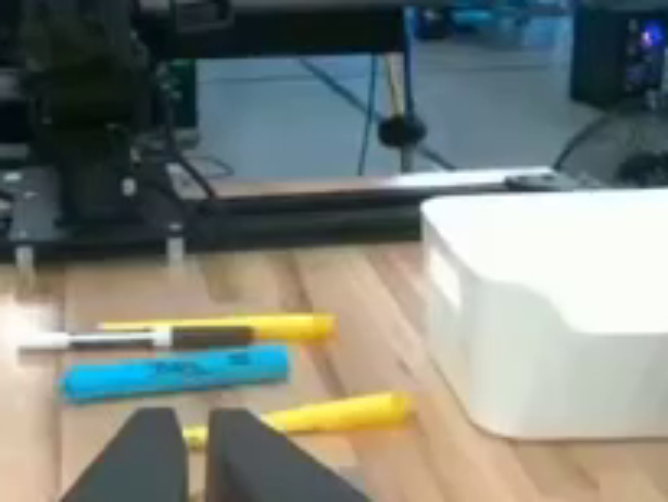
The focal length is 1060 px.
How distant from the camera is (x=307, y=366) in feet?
1.917

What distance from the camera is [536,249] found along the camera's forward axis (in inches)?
24.38

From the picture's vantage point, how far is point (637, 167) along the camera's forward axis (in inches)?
123.57

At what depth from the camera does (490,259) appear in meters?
0.615

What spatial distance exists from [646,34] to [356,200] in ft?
13.598

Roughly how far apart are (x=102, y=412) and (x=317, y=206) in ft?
1.142

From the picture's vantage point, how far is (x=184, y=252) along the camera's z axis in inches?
29.86

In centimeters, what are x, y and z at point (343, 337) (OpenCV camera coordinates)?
(0.2, 5.0, 62.6)

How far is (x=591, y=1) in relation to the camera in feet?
15.802

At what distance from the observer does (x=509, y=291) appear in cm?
49.1

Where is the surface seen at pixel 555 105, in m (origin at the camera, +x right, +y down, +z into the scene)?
(0.861, -0.590, 4.638)

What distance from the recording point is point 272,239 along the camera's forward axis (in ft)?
2.558

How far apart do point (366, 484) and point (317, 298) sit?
22.3cm

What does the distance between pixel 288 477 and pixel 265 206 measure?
0.739 meters

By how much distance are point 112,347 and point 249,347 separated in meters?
0.078

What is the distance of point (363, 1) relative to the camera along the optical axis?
42.10 inches

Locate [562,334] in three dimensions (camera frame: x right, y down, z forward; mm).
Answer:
(95, 37, 494)
